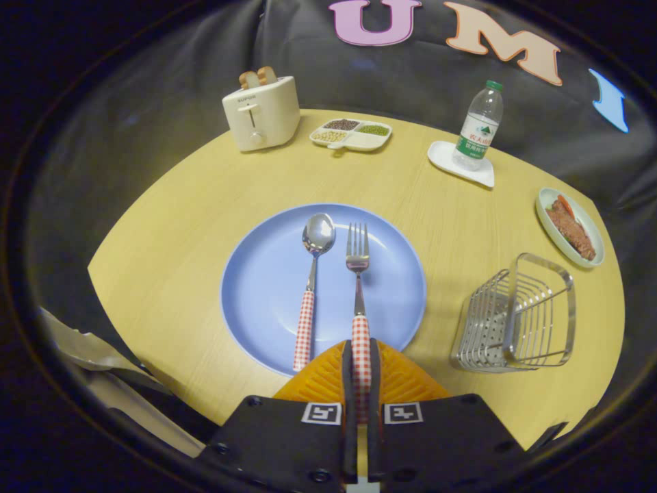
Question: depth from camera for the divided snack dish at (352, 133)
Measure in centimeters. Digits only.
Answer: 41.6

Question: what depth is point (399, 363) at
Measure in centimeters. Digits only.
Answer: 10.1

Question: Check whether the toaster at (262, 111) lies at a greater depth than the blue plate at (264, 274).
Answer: Yep

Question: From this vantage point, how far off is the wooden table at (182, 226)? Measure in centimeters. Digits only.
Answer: 33.1

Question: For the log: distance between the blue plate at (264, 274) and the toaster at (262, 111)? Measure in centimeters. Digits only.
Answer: 34.9

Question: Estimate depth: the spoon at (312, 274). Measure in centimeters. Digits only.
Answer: 24.2

